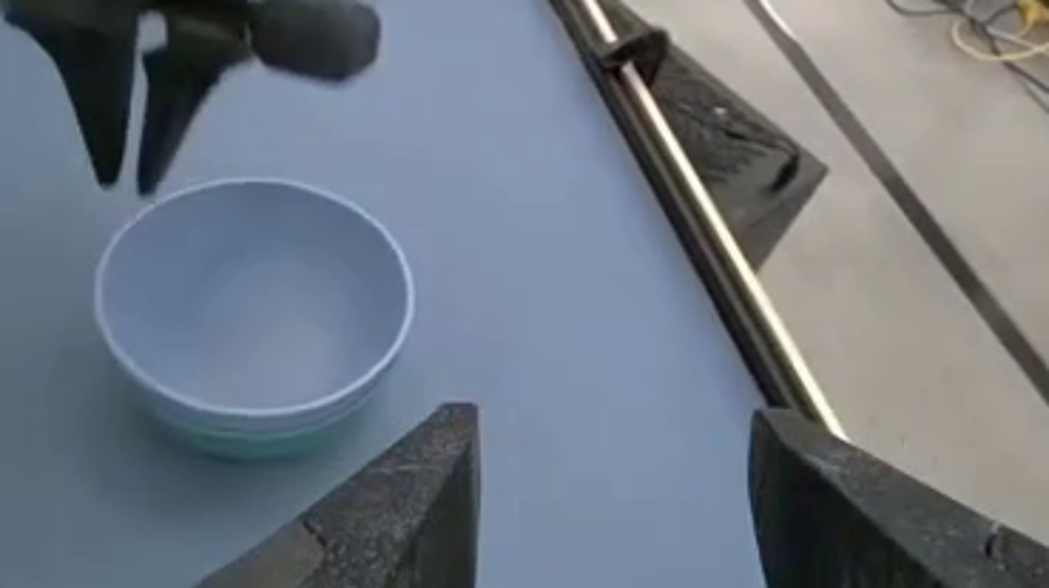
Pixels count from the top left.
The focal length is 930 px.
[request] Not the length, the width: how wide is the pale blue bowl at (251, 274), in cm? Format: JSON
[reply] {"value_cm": 15.4}
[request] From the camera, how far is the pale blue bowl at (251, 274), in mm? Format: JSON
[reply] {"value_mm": 528}
